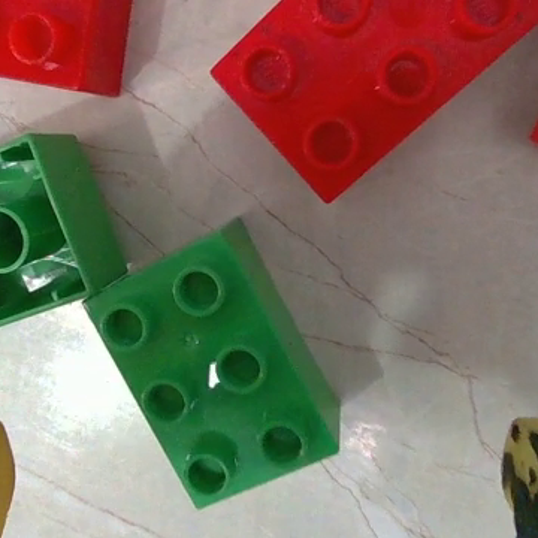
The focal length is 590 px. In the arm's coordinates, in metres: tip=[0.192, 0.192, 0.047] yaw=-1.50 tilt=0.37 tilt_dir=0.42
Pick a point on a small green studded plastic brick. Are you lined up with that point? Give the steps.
Small green studded plastic brick: at (221, 375)
Going straight down, the gripper lands at: (267, 408)
Gap right in the image ≈ -0.008 m
Gap up in the image ≈ 0.008 m
Image right, in the arm's axes = (cos(yaw), sin(yaw)) = (cos(-1.50), sin(-1.50)) = (0.071, -0.997)
Image up, in the arm's axes = (-sin(yaw), cos(yaw)) = (0.997, 0.071)
Move = gap right × image right + gap up × image up = -0.008 × (0.071, -0.997) + 0.008 × (0.997, 0.071) = (0.007, 0.009) m
New position = tip + move = (0.192, 0.192) + (0.007, 0.009) = (0.199, 0.201) m
Distance to move = √(0.007² + 0.009²) = 0.011 m
Lined up (within 0.02 m)? 0.011 < 0.02, so yes
